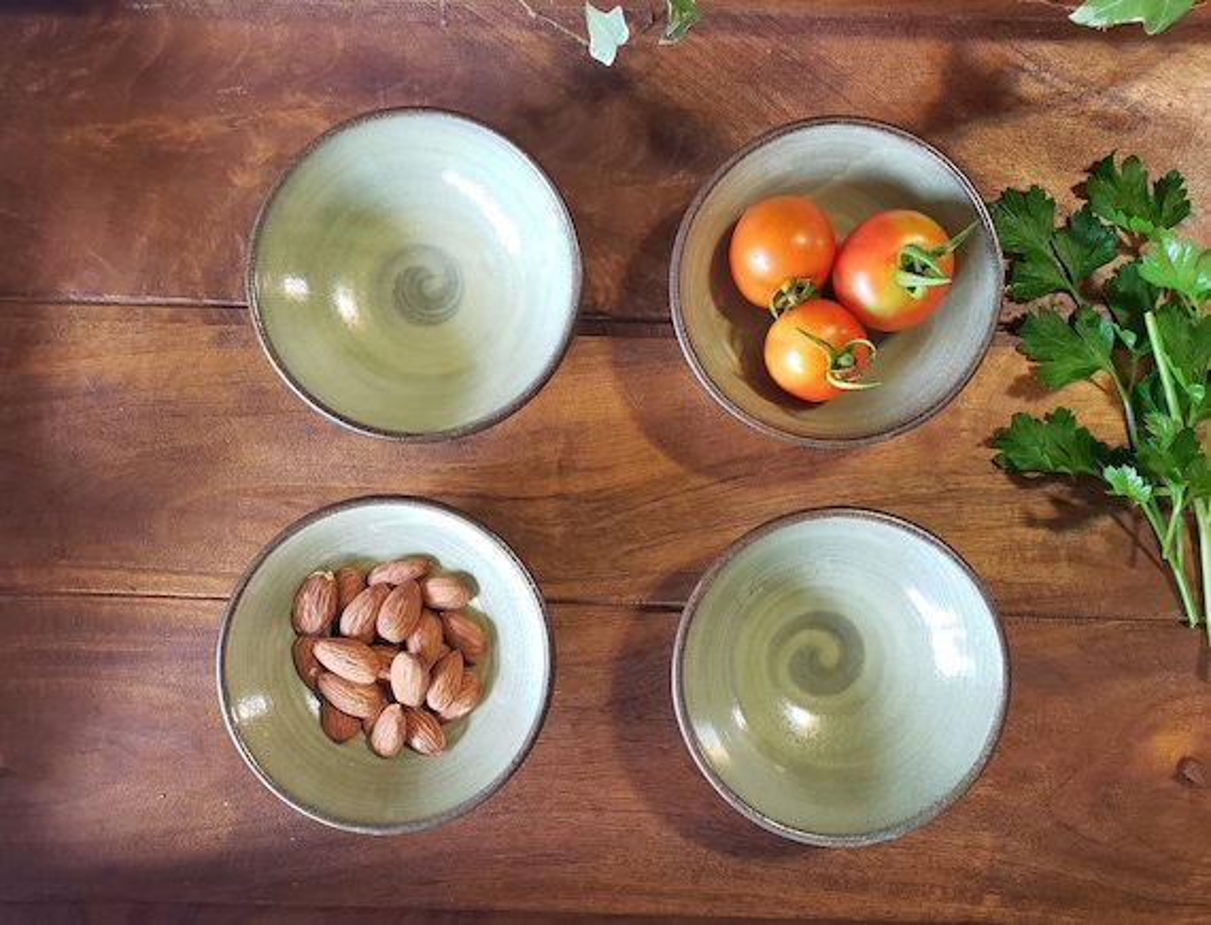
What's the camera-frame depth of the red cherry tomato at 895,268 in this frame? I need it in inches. 25.2
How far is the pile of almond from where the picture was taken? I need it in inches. 26.4
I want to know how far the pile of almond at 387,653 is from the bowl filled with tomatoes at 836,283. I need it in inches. 8.3
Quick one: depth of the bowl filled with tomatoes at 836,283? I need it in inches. 26.1
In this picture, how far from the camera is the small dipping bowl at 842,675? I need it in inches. 27.0
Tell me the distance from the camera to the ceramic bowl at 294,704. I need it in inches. 26.3
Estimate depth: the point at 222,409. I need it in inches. 26.7
